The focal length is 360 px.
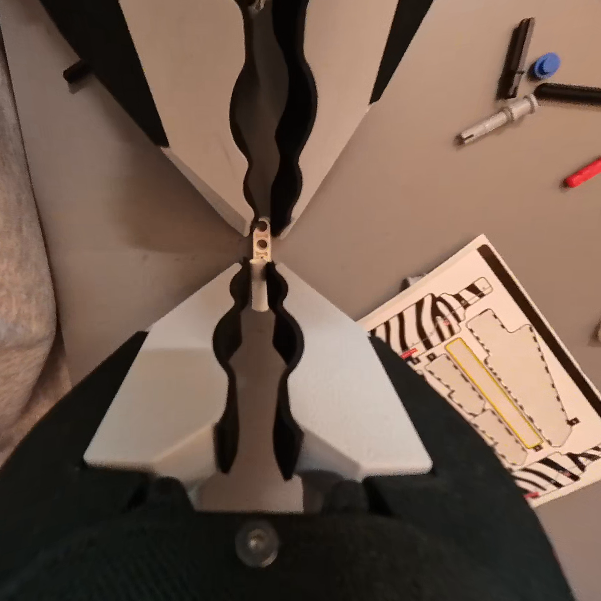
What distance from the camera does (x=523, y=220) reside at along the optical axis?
158mm

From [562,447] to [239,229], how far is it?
190 mm

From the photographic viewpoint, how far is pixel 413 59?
0.453 feet

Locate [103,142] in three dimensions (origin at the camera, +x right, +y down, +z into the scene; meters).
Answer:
(-0.088, -0.070, 0.148)

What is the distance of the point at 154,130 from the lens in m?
0.090

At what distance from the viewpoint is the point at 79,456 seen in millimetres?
61

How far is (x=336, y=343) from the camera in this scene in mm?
93

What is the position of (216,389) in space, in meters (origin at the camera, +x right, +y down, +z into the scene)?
(-0.019, 0.019, 0.077)

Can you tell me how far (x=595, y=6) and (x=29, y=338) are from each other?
26.0 centimetres

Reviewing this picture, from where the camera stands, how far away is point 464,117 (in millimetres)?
145

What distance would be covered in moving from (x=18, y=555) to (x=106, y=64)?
0.092 metres

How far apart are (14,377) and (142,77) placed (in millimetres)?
171

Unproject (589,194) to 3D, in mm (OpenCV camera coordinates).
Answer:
(111, -42, 154)

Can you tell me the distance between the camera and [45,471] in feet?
0.189

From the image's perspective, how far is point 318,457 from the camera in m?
0.070

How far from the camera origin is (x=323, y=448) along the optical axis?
6.9 cm

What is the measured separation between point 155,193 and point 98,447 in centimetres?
12.4
